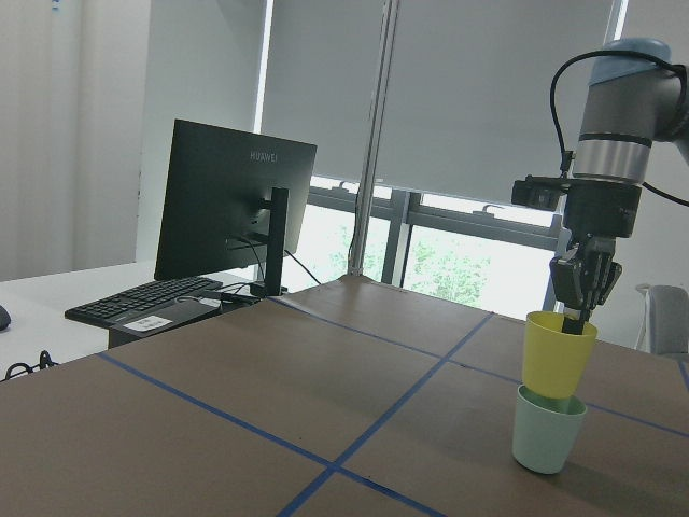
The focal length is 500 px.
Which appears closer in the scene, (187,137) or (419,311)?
(187,137)

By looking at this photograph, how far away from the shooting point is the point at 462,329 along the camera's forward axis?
3.453ft

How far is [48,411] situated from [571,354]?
0.582 metres

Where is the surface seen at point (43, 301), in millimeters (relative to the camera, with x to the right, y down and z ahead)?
(-646, 87, 1071)

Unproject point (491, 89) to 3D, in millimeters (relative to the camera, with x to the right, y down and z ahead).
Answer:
(630, -732, 2143)

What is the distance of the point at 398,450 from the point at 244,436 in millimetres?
179

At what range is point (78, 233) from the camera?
2240mm

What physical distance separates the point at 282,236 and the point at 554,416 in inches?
29.56

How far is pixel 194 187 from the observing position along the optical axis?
0.961 meters

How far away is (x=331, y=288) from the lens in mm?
1211

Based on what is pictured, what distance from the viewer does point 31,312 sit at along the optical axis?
39.38 inches

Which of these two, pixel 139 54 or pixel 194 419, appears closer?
pixel 194 419

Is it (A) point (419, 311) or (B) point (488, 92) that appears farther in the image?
(B) point (488, 92)

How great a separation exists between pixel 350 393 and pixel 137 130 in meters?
1.754

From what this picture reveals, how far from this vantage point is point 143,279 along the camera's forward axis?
1.312m

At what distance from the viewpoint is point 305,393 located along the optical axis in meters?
0.687

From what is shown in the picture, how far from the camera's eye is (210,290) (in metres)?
1.251

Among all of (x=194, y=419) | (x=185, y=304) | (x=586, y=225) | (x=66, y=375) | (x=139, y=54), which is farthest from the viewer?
(x=139, y=54)

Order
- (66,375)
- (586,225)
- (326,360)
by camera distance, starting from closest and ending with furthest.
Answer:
(586,225) → (66,375) → (326,360)

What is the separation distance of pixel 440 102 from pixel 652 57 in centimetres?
180.1

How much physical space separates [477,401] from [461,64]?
1817 millimetres

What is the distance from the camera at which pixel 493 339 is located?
101.1cm

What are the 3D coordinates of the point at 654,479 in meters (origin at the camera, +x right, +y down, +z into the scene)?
(0.374, 0.265, 0.600)
